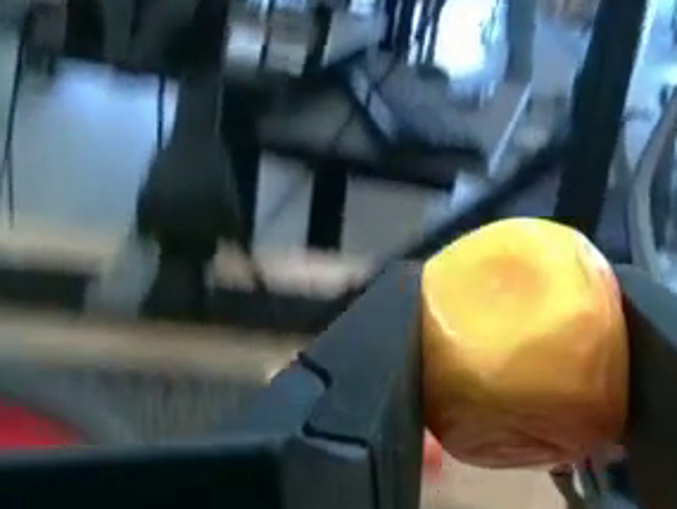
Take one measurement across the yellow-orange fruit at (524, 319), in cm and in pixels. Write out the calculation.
Actual span ≈ 3.1 cm
Endpoints: (524, 217), (524, 467)
Apparent span = 467 − 217 = 250 px
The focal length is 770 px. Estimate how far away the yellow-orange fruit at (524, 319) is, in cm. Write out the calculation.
Depth = focal length × actual span / apparent span = 770 × 3.1 / 250 = 9.5 cm
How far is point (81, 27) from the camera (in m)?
0.394
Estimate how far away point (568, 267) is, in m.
0.095
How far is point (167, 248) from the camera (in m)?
0.735
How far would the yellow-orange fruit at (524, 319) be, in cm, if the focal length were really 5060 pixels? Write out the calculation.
Depth = focal length × actual span / apparent span = 5060 × 3.1 / 250 = 62.7 cm
